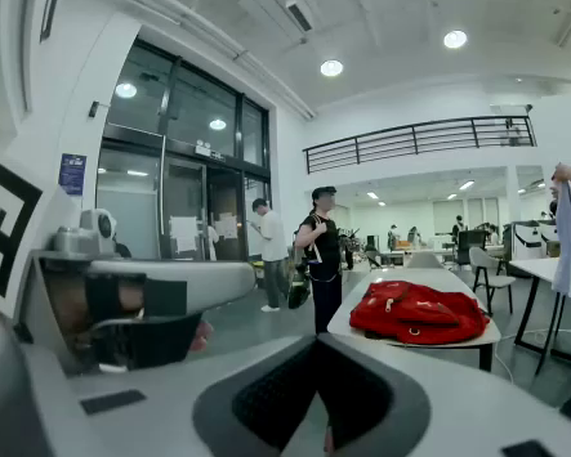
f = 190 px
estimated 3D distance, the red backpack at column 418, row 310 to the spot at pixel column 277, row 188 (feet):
14
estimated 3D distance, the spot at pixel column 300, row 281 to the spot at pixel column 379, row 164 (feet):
13
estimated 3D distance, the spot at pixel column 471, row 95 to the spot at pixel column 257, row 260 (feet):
21
